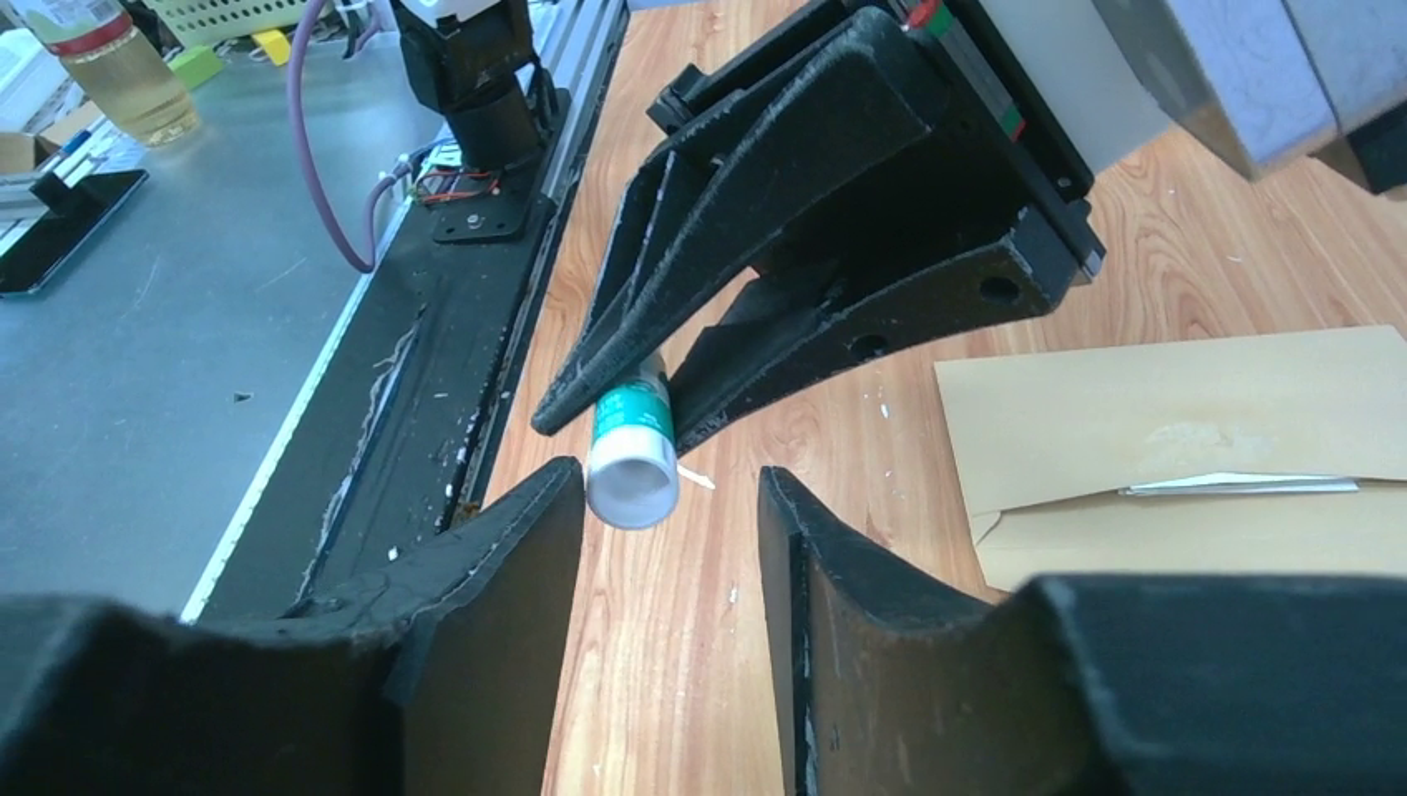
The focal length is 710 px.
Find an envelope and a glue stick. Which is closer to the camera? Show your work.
Envelope: at (1077, 423), depth ≈ 34.4 cm
Glue stick: at (632, 471), depth ≈ 14.6 cm
Depths: 14.6 < 34.4
Closer to the camera: glue stick
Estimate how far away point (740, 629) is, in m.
0.313
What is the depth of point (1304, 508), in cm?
30.0
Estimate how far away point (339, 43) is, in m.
0.800
